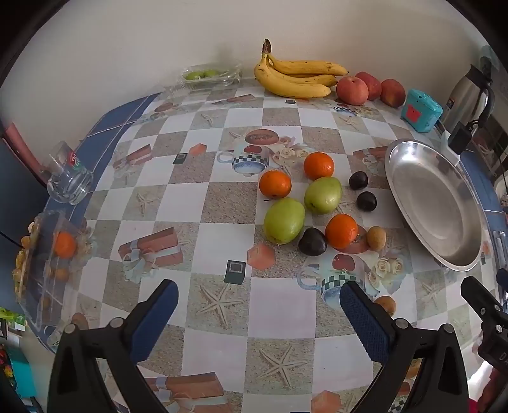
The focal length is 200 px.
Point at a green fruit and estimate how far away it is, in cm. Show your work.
Pixel: (283, 224)
Endpoints: (273, 242), (294, 199)
Size in the image = √((294 − 273)² + (242 − 199)²) = 48 px
Actual size ≈ 4.8 cm
Depth = focal length × actual size ÷ size in the image = 200 × 4.8 ÷ 48 = 20.0 cm
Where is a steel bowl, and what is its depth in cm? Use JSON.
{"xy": [415, 190], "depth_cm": 23.3}
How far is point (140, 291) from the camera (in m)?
0.193
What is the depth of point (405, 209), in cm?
21.9
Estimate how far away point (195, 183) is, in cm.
25.8
